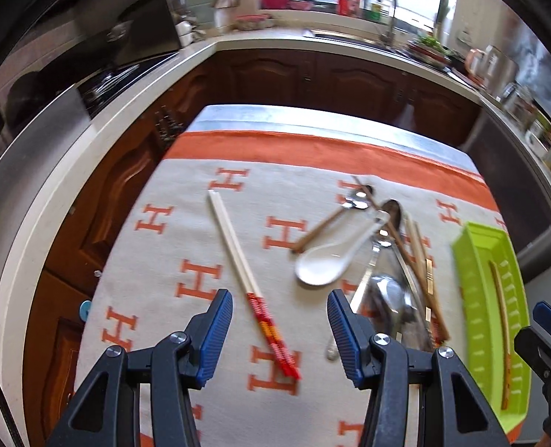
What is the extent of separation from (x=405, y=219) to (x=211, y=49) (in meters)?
0.756

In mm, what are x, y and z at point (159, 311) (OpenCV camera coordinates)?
(-124, 92, 204)

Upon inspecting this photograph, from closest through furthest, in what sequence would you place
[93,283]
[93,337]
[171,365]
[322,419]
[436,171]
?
[171,365] < [322,419] < [93,337] < [93,283] < [436,171]

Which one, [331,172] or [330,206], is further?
[331,172]

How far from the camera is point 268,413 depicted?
0.497ft

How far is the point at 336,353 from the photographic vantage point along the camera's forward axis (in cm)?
18.6

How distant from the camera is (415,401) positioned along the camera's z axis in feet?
0.480

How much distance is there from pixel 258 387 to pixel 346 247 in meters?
0.178

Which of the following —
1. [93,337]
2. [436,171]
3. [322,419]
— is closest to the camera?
[322,419]

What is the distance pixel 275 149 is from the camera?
0.353 metres

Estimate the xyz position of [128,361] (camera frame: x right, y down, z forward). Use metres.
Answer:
(-0.058, 0.052, 0.062)

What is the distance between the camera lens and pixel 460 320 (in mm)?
194

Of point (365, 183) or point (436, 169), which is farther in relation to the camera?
point (436, 169)

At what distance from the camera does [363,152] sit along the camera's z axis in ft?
1.169

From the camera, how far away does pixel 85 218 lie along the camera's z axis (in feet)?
0.867

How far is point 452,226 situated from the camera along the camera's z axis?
276 mm

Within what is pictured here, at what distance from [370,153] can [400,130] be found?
0.171m

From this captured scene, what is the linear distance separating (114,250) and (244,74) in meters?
0.757

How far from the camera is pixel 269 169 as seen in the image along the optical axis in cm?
32.4

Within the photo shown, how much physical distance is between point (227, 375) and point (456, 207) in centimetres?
41.5

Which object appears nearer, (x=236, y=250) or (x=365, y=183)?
(x=236, y=250)

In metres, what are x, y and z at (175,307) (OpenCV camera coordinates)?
(-0.104, 0.086, 0.209)

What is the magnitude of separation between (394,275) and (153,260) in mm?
284
